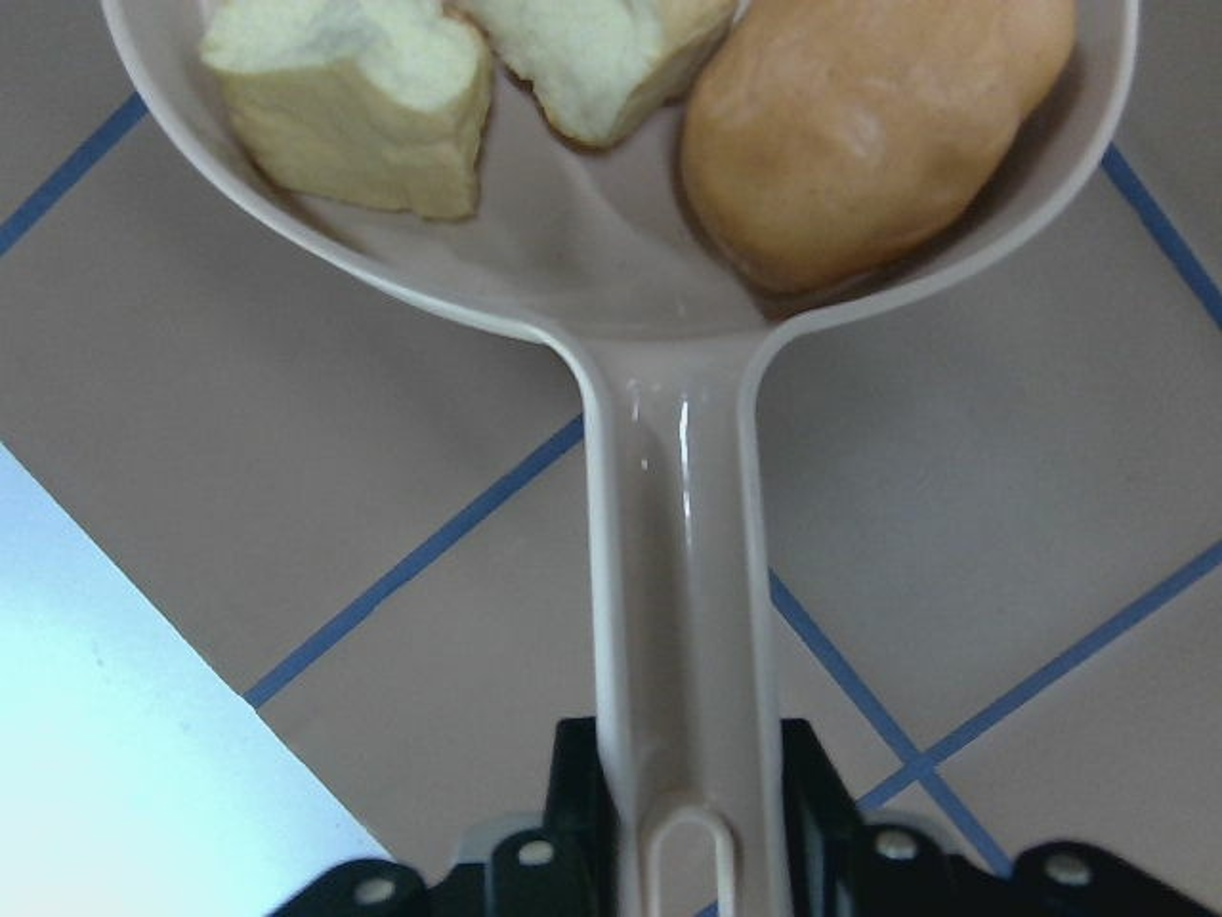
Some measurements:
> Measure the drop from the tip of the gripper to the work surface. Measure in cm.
~25.8 cm
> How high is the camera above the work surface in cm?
~40.7 cm
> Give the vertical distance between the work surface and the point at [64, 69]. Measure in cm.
~0.0 cm
